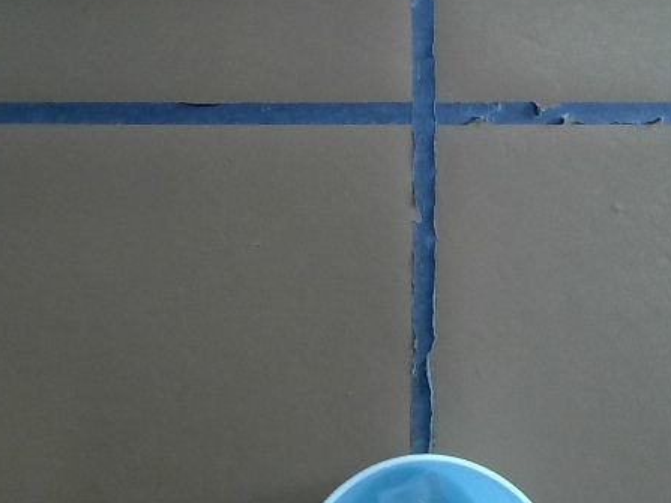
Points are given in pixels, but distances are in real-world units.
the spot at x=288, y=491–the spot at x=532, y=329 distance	11.6 cm.
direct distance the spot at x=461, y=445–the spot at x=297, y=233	10.8 cm.
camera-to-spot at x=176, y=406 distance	28.0 cm.
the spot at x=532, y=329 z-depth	27.5 cm.
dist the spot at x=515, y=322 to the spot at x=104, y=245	17.3 cm.
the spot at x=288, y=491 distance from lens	27.0 cm.
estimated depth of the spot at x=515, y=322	27.6 cm.
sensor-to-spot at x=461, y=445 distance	26.8 cm.
